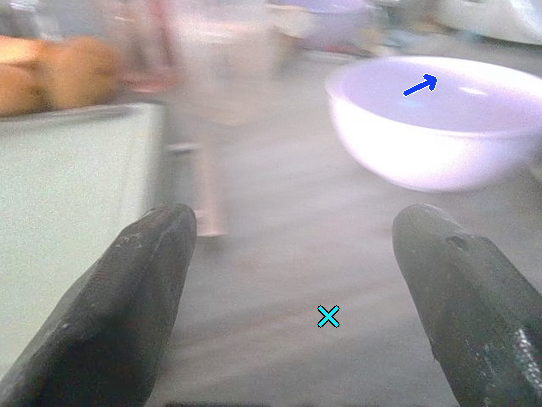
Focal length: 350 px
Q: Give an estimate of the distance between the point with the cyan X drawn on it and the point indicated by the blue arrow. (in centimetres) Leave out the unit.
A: 20.6
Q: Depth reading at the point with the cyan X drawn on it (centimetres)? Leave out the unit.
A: 16.4
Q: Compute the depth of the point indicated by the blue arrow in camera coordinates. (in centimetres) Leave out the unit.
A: 26.5
